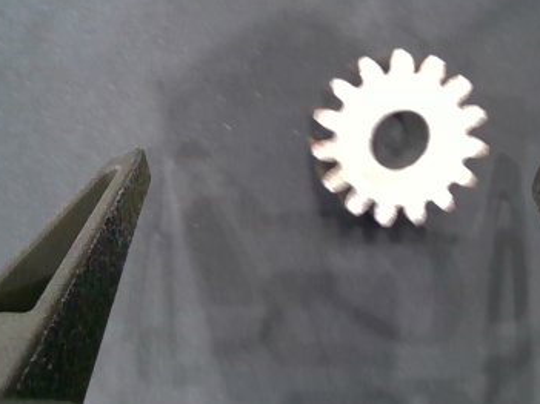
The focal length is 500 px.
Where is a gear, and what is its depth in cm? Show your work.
Location: (400, 91)
Edges: (348, 188), (461, 76)
Span in pixels = sqrt((461 - 348)^2 + (188 - 76)^2) = 159 px
Actual span ≈ 4.1 cm
Depth = focal length * actual span / span in pixels = 500 * 4.1 / 159 = 12.9 cm
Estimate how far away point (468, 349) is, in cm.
16.6
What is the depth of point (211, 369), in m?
0.163
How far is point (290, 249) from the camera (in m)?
0.157
